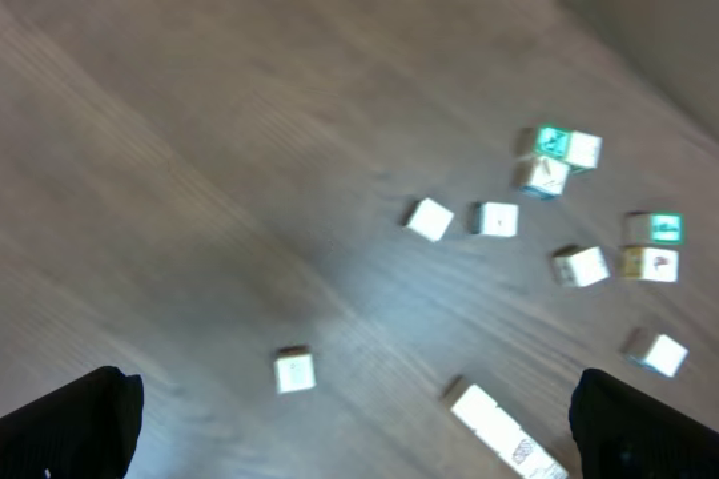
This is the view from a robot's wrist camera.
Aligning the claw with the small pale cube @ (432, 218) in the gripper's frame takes 8.5 cm to the right and 8.5 cm down.
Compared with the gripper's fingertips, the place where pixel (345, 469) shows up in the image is lower.
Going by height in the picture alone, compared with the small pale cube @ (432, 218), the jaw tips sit lower.
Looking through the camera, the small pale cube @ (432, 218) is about 39.9 cm away.
